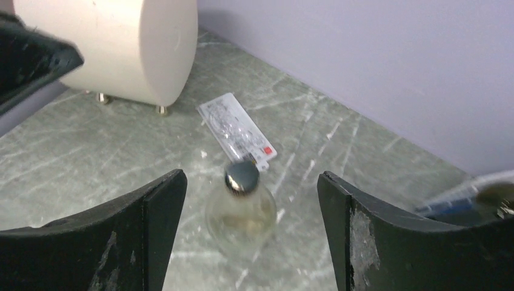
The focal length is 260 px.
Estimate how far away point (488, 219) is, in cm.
31.2
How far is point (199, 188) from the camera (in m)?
0.461
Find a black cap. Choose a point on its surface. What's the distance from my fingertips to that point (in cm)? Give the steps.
Where the fingertips would meet: pixel (251, 177), depth ≈ 14.9 cm
Black cap: pixel (241, 172), depth ≈ 21.1 cm
Ahead = object depth - fingertip depth = 21.1 - 14.9 = 6.2 cm
Right of the fingertips ≈ -1.0 cm
Down from the fingertips ≈ 0.4 cm
Total distance = sqrt(ahead^2 + right^2 + down^2) = sqrt(6.2^2 + (-1.0)^2 + 0.4^2) = 6.3 cm
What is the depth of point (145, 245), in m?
0.099
